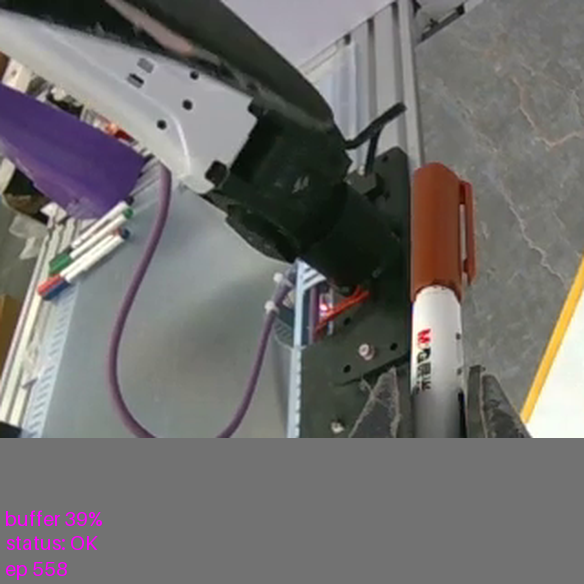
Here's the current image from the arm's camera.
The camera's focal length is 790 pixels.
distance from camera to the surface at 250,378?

24.1 in

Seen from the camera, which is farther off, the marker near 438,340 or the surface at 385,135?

the surface at 385,135

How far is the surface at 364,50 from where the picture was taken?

30.5 in

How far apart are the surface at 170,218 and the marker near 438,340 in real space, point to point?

29.3 in

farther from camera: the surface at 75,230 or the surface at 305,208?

the surface at 75,230

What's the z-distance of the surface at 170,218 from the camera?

34.6 in

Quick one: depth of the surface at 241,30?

8.4 in

